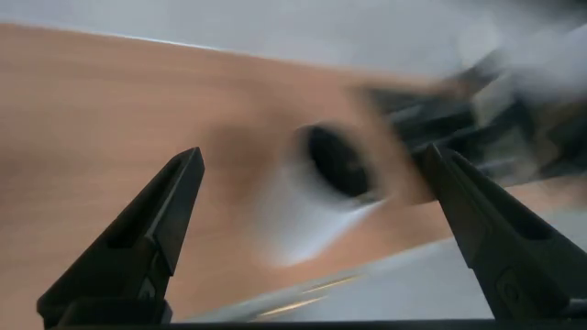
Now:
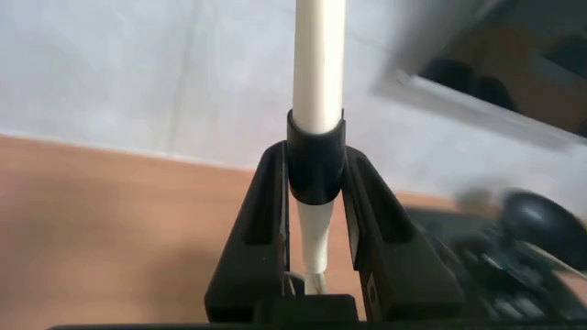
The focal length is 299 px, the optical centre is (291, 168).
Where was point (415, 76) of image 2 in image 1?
out of view
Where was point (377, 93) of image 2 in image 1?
out of view
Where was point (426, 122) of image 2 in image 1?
out of view
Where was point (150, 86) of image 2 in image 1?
out of view
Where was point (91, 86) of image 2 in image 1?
out of view
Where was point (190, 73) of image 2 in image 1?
out of view
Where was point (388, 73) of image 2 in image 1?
out of view
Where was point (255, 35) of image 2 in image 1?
out of view
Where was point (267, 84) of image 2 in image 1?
out of view
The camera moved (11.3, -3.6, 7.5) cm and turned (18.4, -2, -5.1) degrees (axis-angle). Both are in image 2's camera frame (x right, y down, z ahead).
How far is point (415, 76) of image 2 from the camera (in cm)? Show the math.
Match in image 1: out of view, so can't triangulate
Estimated depth ≈ 64.2 cm
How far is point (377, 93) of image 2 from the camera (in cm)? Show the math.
Match in image 1: out of view, so can't triangulate
Estimated depth ≈ 75.8 cm
